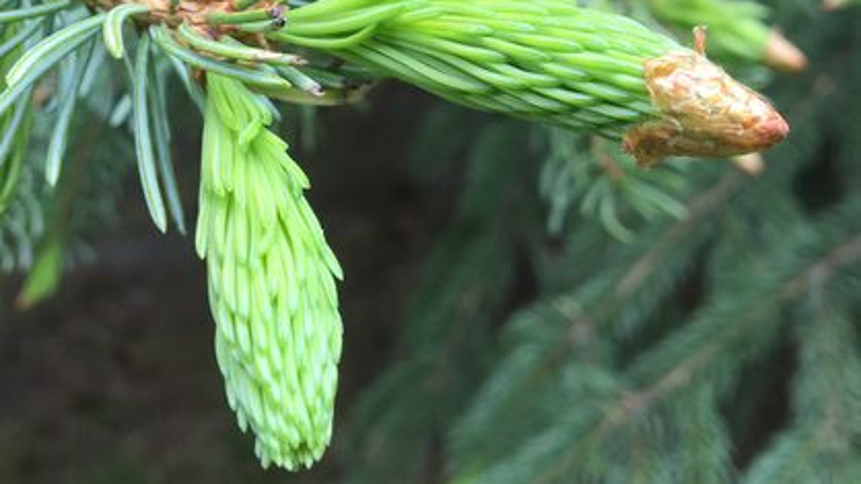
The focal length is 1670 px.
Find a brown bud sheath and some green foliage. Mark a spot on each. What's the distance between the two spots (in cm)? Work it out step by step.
Brown bud sheath: at (701, 112), depth ≈ 11.6 cm
Green foliage: at (266, 281), depth ≈ 12.0 cm
Gap in the image plane ≈ 3.3 cm
Depth gap = 12.0 − 11.6 = 0.4 cm
Straight-line distance = √(gap in the image plane² + depth gap²) = √(3.3² + 0.4²) = 3.3 cm
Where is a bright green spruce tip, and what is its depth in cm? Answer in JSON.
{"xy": [489, 46], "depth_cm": 12.3}
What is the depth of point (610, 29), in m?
0.121
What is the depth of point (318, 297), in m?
0.121
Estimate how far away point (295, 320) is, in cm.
11.9
